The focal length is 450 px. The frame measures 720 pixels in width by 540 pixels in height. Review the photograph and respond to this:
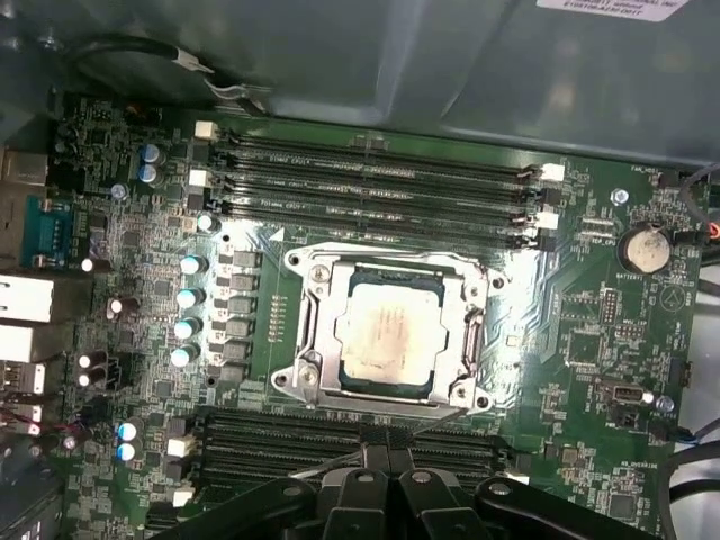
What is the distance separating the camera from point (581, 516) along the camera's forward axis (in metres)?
0.090

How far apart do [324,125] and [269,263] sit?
6.9 cm

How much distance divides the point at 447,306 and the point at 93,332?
0.538 feet

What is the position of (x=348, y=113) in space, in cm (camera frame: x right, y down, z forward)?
(-0.4, -7.3, 19.8)

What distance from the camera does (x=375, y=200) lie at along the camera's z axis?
204 mm

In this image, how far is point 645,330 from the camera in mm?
213

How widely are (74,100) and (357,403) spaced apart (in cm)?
19.1

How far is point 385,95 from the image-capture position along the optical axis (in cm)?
17.3

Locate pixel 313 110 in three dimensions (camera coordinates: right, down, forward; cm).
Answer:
(-2.0, -7.4, 19.9)

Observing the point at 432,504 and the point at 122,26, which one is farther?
the point at 122,26

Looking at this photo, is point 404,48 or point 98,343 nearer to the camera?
point 404,48

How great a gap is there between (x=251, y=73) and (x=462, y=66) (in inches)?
3.21

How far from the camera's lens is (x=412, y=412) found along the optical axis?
0.688ft

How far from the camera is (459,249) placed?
20.8 centimetres

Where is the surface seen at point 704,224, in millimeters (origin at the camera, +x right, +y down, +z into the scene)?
(153, -23, 194)

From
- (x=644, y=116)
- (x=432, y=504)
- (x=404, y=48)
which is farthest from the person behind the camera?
(x=644, y=116)

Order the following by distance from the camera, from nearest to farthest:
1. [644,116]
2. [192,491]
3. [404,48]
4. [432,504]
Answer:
[432,504] → [404,48] → [644,116] → [192,491]

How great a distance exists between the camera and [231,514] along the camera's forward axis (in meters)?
0.092

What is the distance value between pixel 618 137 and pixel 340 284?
13.3 centimetres

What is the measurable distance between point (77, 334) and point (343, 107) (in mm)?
161

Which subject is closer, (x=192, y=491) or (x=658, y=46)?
(x=658, y=46)

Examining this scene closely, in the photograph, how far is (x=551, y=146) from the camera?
202mm

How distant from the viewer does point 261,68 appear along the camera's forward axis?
0.165 meters
